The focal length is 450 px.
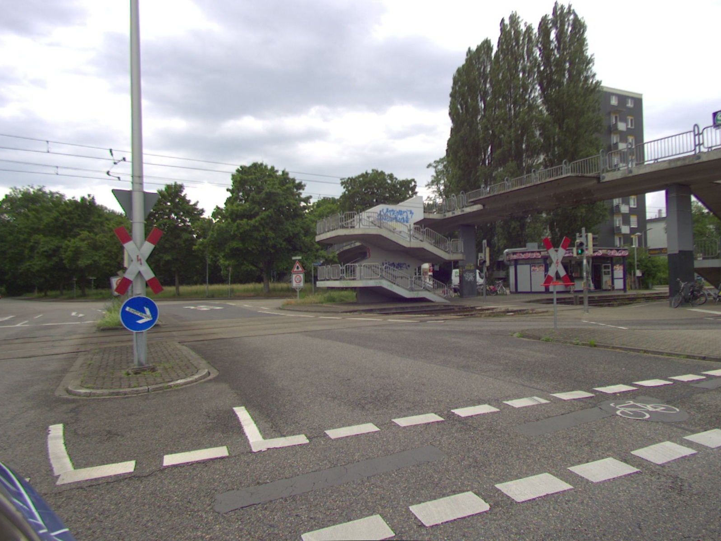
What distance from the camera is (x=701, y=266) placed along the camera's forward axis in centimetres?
1972

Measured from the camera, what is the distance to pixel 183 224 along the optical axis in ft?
164

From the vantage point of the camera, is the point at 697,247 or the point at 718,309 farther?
the point at 697,247

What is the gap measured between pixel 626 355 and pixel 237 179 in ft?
136

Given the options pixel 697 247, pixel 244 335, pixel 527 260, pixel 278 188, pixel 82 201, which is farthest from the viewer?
pixel 82 201

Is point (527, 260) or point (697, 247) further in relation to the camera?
point (527, 260)

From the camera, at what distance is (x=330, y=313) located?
2242cm

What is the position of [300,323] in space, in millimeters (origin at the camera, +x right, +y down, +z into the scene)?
(-2389, 2044, 18033)

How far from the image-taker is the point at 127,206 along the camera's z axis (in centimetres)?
865

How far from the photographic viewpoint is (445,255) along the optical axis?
2717cm

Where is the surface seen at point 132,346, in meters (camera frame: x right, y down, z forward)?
(-5.66, 1.83, 11.44)

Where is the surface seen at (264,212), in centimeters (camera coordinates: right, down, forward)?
(-1009, -600, 4797)

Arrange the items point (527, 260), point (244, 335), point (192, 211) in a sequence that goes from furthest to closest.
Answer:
point (192, 211)
point (527, 260)
point (244, 335)

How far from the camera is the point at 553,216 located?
179 ft

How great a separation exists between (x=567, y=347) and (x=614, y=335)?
6.58 ft

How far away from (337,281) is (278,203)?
49.2 ft

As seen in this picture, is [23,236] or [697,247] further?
[23,236]

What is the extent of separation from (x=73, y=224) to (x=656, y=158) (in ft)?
219

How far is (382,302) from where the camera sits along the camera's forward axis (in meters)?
28.4

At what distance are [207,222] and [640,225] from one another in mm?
60738

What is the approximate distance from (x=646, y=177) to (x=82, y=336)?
2298cm

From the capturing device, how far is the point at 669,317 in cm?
1516

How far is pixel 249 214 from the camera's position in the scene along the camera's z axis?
145ft
